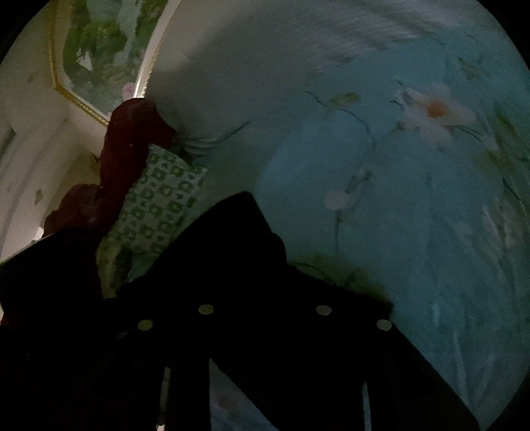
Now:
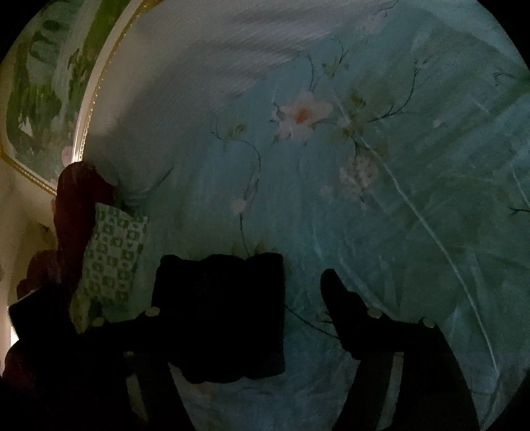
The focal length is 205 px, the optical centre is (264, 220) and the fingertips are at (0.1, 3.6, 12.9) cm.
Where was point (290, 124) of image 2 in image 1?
[419, 114]
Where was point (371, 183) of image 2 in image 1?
[514, 247]
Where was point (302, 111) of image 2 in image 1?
[436, 104]
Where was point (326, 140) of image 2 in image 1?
[468, 156]
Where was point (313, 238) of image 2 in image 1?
[435, 294]
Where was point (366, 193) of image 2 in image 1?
[507, 257]
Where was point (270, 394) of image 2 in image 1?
out of view
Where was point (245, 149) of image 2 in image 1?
[354, 125]
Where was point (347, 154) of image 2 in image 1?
[493, 190]
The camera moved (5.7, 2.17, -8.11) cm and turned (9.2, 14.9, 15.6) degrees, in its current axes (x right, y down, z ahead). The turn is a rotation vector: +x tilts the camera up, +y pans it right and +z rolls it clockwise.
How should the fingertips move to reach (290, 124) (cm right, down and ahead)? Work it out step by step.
In image 1: (419, 114)
Lens distortion: too large to triangulate
Depth by eye ≈ 29.5 cm
Right of the camera ≈ 4.0 cm
Down from the camera ≈ -15.0 cm
From the fingertips = (right, down, depth) - fingertips = (4.0, -15.0, 29.5) - (0.1, 3.6, 12.9) = (3.9, -18.6, 16.6) cm
Between the fingers? no
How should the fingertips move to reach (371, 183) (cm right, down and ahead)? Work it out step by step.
In image 1: (514, 247)
Lens distortion: too large to triangulate
Depth by eye ≈ 19.0 cm
Right of the camera ≈ 11.2 cm
Down from the camera ≈ -3.8 cm
From the fingertips = (right, down, depth) - fingertips = (11.2, -3.8, 19.0) - (0.1, 3.6, 12.9) = (11.1, -7.4, 6.1) cm
Between the fingers? no
